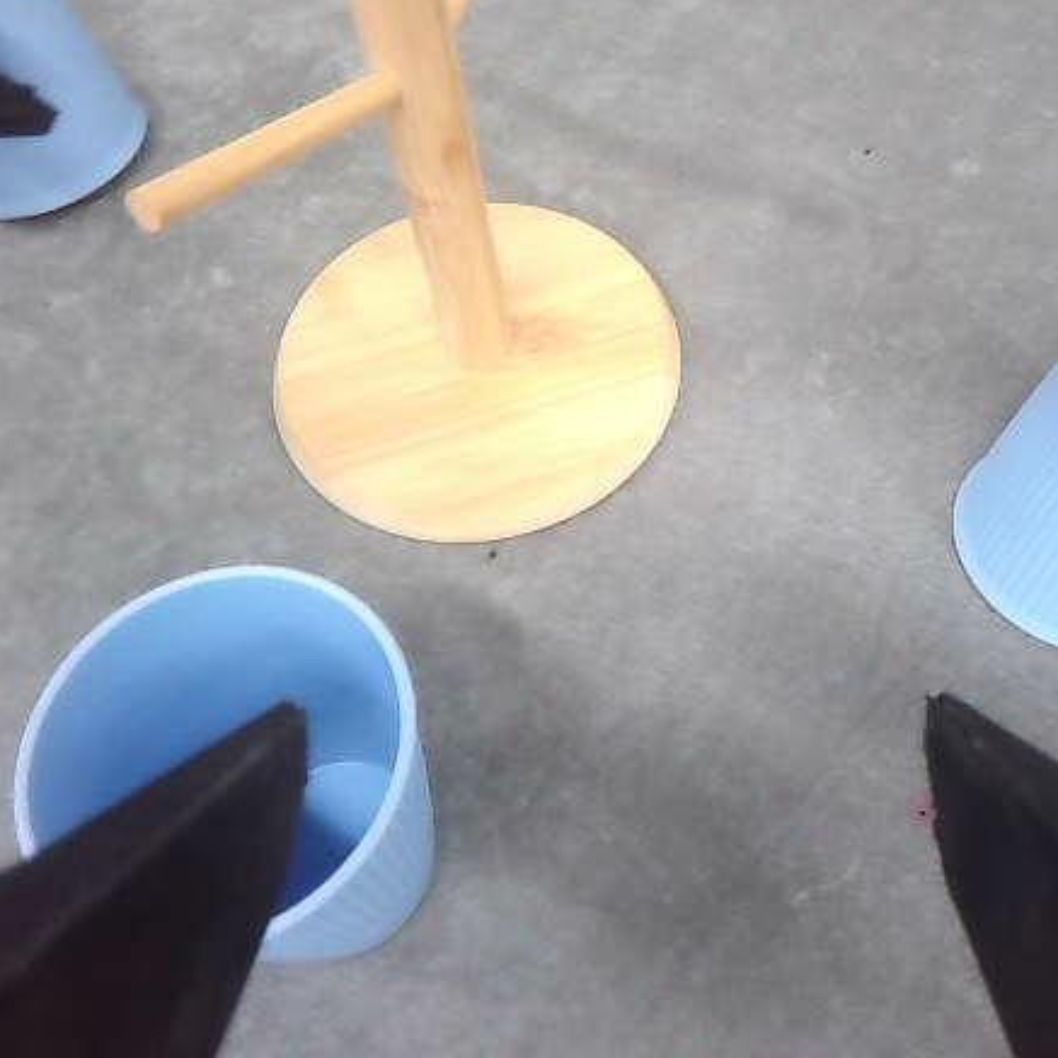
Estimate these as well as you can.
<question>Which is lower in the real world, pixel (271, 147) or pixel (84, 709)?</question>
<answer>pixel (84, 709)</answer>
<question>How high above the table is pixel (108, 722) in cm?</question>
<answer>8.6cm</answer>
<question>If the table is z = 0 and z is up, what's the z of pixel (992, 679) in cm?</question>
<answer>0.0cm</answer>
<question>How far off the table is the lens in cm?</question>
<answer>33.1cm</answer>
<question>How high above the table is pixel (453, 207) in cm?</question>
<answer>9.8cm</answer>
